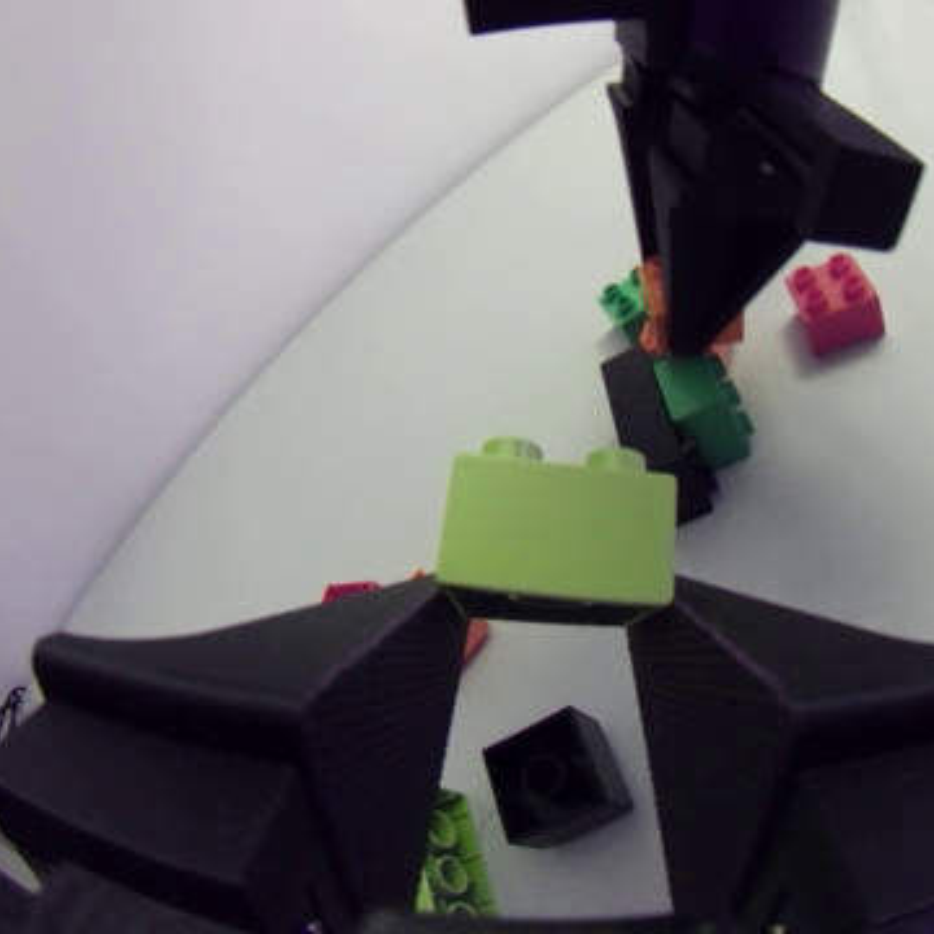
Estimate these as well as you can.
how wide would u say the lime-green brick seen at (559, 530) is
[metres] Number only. 0.019
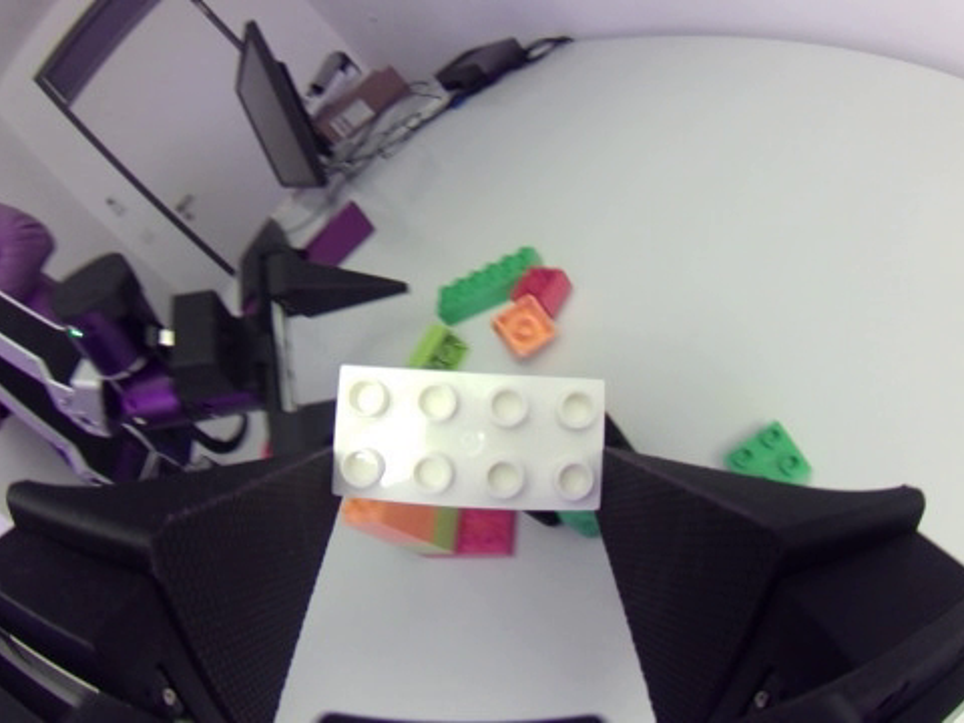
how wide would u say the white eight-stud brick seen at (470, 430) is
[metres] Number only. 0.034
